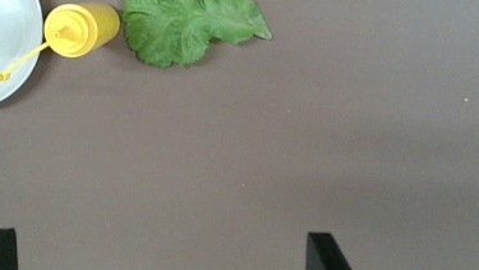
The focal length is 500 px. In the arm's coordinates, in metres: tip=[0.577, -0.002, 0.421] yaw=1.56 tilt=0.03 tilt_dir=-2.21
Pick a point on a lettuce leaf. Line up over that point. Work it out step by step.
Lettuce leaf: at (174, 15)
Going straight down, the gripper lands at: (194, 78)
Offset right in the picture ≈ -0.022 m
Offset up in the picture ≈ 0.074 m
Picture right, in the arm's axes = (cos(yaw), sin(yaw)) = (cos(1.56), sin(1.56)) = (0.011, 1.000)
Picture up, in the arm's axes = (-sin(yaw), cos(yaw)) = (-1.000, 0.011)
Move = offset right × picture right + offset up × picture up = -0.022 × (0.011, 1.000) + 0.074 × (-1.000, 0.011) = (-0.074, -0.021) m
New position = tip + move = (0.577, -0.002) + (-0.074, -0.021) = (0.503, -0.023) m
Distance to move = √((-0.074)² + (-0.021)²) = 0.077 m
Lined up before moving (within 0.02 m)? 0.077 ≥ 0.02, so no
